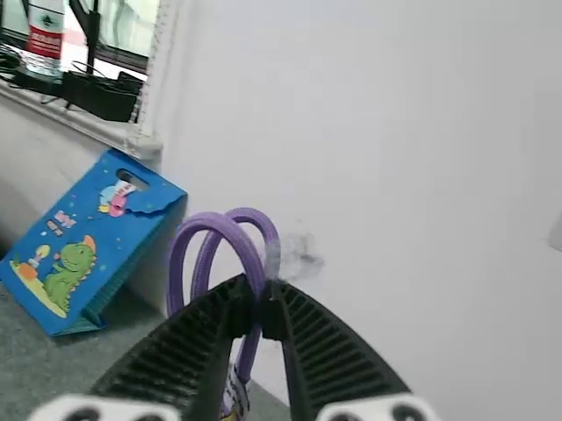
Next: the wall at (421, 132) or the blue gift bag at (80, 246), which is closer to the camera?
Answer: When the wall at (421, 132) and the blue gift bag at (80, 246) are compared by distance to the camera, the closer is the wall.
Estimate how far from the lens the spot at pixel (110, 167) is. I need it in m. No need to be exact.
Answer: The z-distance from the camera to the spot at pixel (110, 167) is 0.67 m.
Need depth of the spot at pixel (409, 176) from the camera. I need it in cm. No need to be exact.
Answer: In this image, the depth of the spot at pixel (409, 176) is roughly 45 cm.
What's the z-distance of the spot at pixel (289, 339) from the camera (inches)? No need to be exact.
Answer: The distance between the lens and the spot at pixel (289, 339) is 4 in.
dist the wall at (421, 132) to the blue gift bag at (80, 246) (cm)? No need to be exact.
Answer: Measured in 3D, the distance from the wall at (421, 132) to the blue gift bag at (80, 246) is 51 cm.
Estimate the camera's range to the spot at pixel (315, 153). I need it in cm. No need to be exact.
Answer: The spot at pixel (315, 153) has a depth from the camera of 50 cm.
